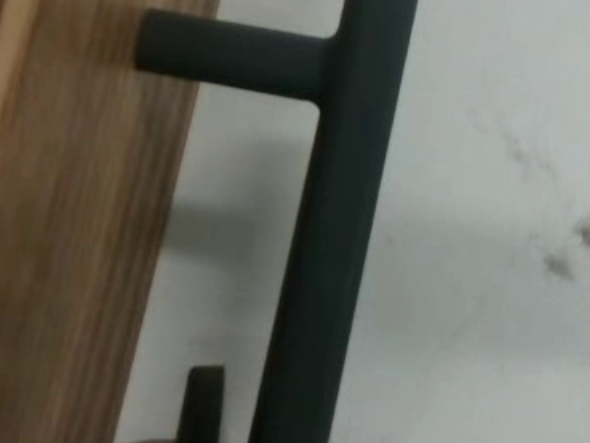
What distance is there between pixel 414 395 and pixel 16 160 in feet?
0.443

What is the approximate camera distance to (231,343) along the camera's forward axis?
257mm

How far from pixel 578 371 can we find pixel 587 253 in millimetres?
31

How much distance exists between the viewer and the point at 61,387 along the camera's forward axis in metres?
0.193

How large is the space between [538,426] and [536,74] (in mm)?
94

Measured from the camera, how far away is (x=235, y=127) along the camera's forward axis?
0.270 meters

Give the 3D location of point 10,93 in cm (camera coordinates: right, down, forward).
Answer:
(-4.3, -1.9, 14.5)

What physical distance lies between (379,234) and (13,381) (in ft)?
0.391

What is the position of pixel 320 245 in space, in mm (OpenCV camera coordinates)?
(5, 5, 183)

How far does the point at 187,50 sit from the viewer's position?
0.201 metres

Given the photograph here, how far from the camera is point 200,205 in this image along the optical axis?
26.5 cm

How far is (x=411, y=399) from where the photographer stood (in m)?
0.250

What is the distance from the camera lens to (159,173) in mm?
243

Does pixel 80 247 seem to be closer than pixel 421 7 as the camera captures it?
Yes

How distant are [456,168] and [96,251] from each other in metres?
0.107

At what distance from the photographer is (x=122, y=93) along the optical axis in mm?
197

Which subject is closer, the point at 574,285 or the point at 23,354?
the point at 23,354

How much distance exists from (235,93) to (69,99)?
107 millimetres

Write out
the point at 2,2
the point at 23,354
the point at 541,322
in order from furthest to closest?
1. the point at 541,322
2. the point at 23,354
3. the point at 2,2

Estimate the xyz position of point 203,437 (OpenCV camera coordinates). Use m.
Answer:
(-0.014, 0.033, 0.146)

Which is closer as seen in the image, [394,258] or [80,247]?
[80,247]

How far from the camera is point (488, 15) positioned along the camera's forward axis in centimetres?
27.0

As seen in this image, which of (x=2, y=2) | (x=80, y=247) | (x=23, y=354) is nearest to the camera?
(x=2, y=2)
